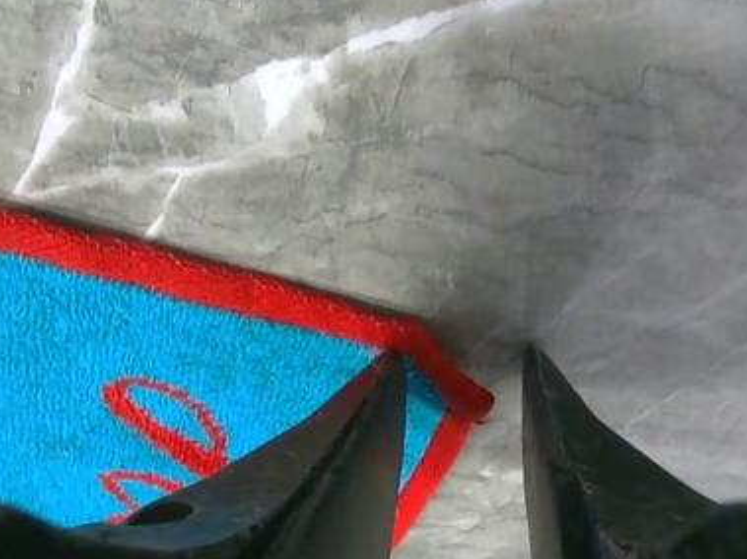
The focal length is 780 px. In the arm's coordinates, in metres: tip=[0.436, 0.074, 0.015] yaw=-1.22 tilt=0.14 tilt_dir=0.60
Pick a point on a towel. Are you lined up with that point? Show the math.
Towel: at (54, 369)
Spot straight below the gripper: (460, 367)
Offset right in the image ≈ -0.080 m
Offset up in the image ≈ -0.001 m
Image right, in the arm's axes = (cos(yaw), sin(yaw)) = (cos(-1.22), sin(-1.22)) = (0.344, -0.939)
Image up, in the arm's axes = (-sin(yaw), cos(yaw)) = (0.939, 0.344)
Move = offset right × image right + offset up × image up = -0.080 × (0.344, -0.939) + (-0.001) × (0.939, 0.344) = (-0.028, 0.075) m
New position = tip + move = (0.436, 0.074) + (-0.028, 0.075) = (0.408, 0.149) m
Distance to move = √((-0.028)² + 0.075²) = 0.080 m
Lined up (within 0.02 m)? 0.080 ≥ 0.02, so no
